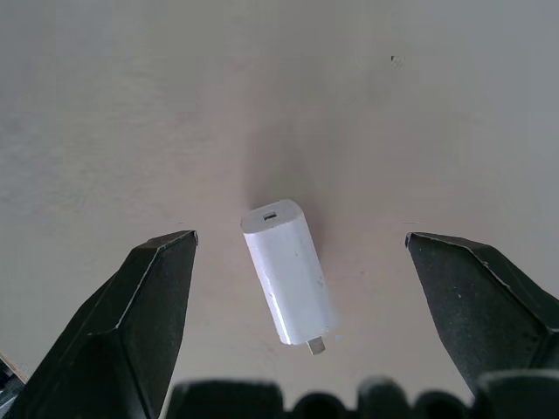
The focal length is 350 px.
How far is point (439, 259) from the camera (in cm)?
8.7
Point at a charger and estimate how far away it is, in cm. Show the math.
Location: (287, 271)
Endpoints: (263, 289), (320, 269)
Apparent size = sqrt((320 - 263)**2 + (289 - 269)**2) = 60 px
Actual size ~ 2.4 cm
Depth = focal length * actual size / apparent size = 350 * 2.4 / 60 = 14.0 cm
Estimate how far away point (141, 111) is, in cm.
13.8
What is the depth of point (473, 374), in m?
0.074
